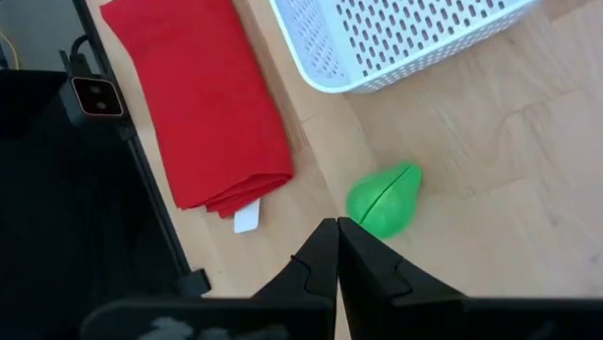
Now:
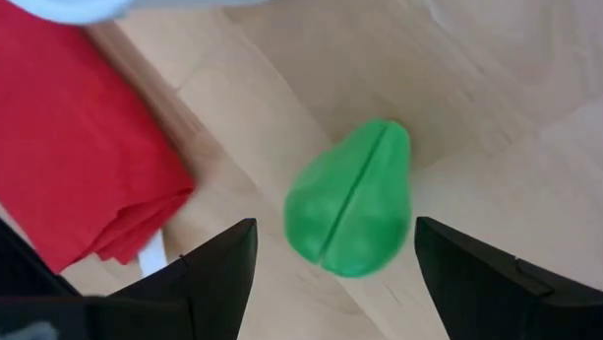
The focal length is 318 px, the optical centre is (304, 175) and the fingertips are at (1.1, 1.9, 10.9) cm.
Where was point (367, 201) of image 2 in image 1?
[391, 198]
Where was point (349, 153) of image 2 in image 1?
[387, 174]
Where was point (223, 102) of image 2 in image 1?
[326, 135]
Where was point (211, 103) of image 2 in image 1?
[319, 134]
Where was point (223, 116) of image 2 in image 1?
[323, 142]
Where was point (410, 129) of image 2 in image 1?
[423, 173]
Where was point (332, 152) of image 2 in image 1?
[377, 174]
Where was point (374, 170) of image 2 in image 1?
[400, 182]
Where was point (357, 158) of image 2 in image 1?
[390, 177]
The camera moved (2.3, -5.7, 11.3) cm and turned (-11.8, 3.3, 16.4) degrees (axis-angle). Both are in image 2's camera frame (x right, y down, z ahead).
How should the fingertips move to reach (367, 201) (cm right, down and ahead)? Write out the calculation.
In image 1: (391, 198)
Lens distortion: small
Without the rotation = (391, 198) rotated by (11.8, -3.3, -16.4) degrees = (366, 110)
Shift in y = 110 − 201 = -91 px
Pixels from centre = 110 − 175 = -65 px
Depth = (focal length × move down − pixels from centre × move ahead) / shift = (318 × (-5.7) − (-65) × 11.3) / (-91) = (-1812.6 − (-734.5)) / (-91) = -1078.1 / (-91) = 11.8 cm
Right of the camera = (x − centre x) × depth / focal length = (367 − 304) × 11.8 / 318 = 2.3 cm
Down from the camera = (y − centre y) × depth / focal length = (201 − 175) × 11.8 / 318 = 1.0 cm
Offset = (right, down, depth) − fingertips = (2.3, 1.0, 11.8) − (1.1, 1.9, 10.9) = (1.2, -0.9, 0.9) cm
Between the fingers? maybe
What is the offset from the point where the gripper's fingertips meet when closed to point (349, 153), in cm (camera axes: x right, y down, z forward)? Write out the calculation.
In image 1: (387, 174)
Lens distortion: small
Without the rotation = (387, 174) rotated by (11.8, -3.3, -16.4) degrees = (357, 87)
Shift in y = 87 − 153 = -66 px
Pixels from centre = 87 − 175 = -88 px
Depth = (focal length × move down − pixels from centre × move ahead) / shift = (318 × (-5.7) − (-88) × 11.3) / (-66) = (-1812.6 − (-994.4)) / (-66) = -818.2 / (-66) = 12.4 cm
Right of the camera = (x − centre x) × depth / focal length = (349 − 304) × 12.4 / 318 = 1.8 cm
Down from the camera = (y − centre y) × depth / focal length = (153 − 175) × 12.4 / 318 = -0.9 cm
Offset = (right, down, depth) − fingertips = (1.8, -0.9, 12.4) − (1.1, 1.9, 10.9) = (0.7, -2.8, 1.5) cm
Between the fingers? no
